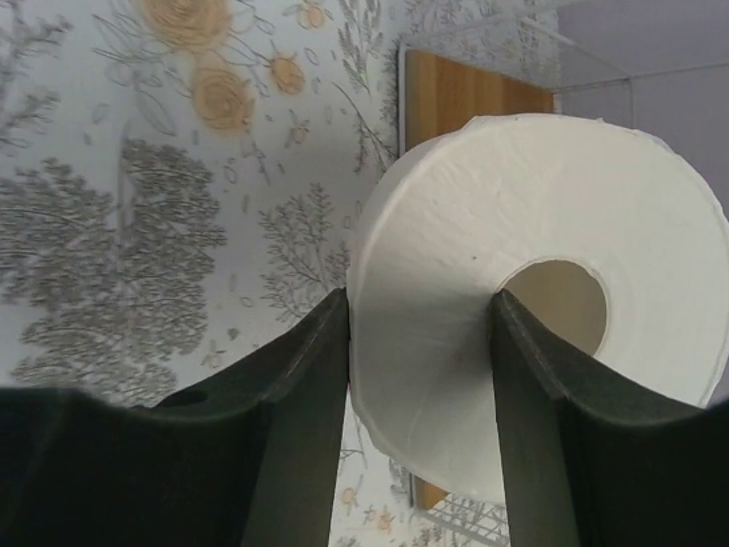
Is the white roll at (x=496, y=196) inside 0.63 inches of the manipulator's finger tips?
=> No.
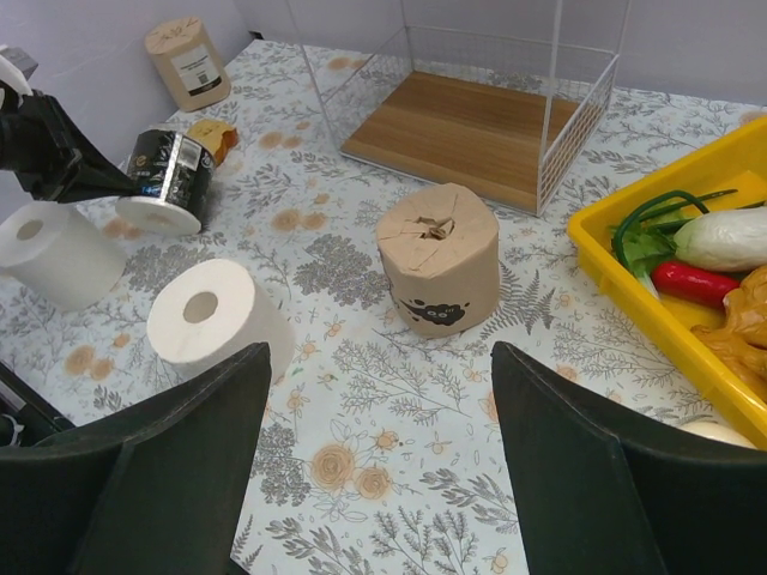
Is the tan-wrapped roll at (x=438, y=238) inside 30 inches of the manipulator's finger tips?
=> Yes.
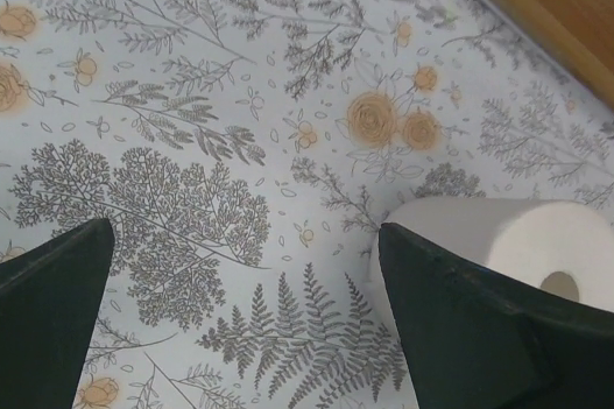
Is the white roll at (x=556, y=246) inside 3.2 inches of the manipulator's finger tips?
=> No.
